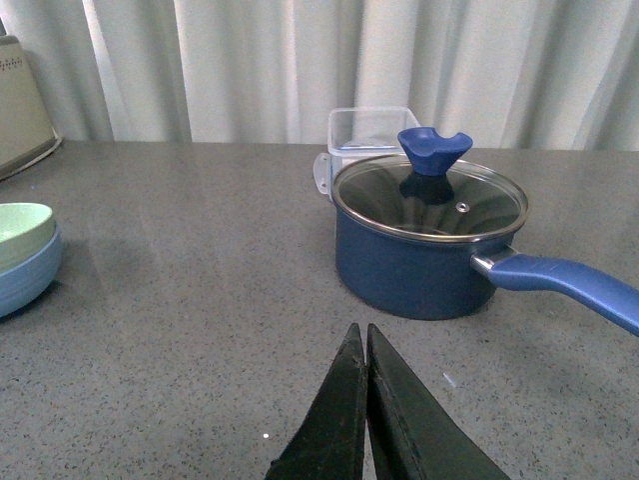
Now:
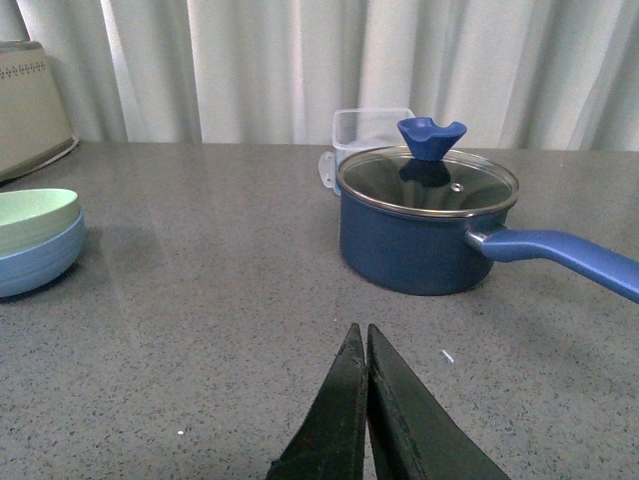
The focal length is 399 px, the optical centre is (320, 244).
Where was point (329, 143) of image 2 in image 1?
[325, 143]
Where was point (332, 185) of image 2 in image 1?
[328, 192]
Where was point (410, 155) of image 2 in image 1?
[410, 165]
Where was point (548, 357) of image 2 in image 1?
[559, 393]
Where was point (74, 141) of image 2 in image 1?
[57, 140]
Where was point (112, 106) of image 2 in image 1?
[96, 104]
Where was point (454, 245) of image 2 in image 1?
[459, 270]
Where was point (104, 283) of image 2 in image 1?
[83, 306]
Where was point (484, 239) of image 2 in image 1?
[491, 266]
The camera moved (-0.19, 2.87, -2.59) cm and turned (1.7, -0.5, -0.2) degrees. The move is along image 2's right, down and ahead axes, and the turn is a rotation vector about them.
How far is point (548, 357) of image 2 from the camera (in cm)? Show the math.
Same point in image 1: (559, 393)
Lens distortion: small
Corrected for the turn = (559, 393) rotated by (-1.7, 0.5, 0.2) degrees = (566, 408)
Parallax in y = 408 - 357 = 51 px
Pixels from centre = 408 - 244 = 164 px
Depth = (focal length * move down - pixels from centre * move ahead) / parallax = (399 * 2.87 - 164 * (-2.59)) / 51 = (1145.13 - (-424.76)) / 51 = 1569.89 / 51 = 30.8 cm
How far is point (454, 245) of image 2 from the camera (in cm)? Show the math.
Same point in image 1: (459, 270)
Lens distortion: small
Corrected for the turn = (459, 270) rotated by (-1.7, 0.5, 0.2) degrees = (463, 283)
Parallax in y = 283 - 245 = 38 px
Pixels from centre = 283 - 244 = 39 px
Depth = (focal length * move down - pixels from centre * move ahead) / parallax = (399 * 2.87 - 39 * (-2.59)) / 38 = (1145.13 - (-101.01)) / 38 = 1246.14 / 38 = 32.8 cm
